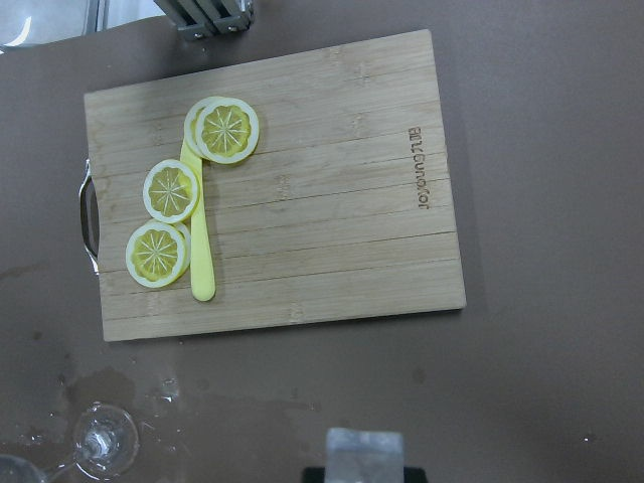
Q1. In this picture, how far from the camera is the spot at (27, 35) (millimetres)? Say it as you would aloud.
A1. Five hundred fifty-seven millimetres.

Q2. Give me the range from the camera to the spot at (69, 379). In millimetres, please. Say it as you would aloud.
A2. Four hundred fifty-eight millimetres.

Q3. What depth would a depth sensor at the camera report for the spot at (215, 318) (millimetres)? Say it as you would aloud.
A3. Four hundred eighteen millimetres.

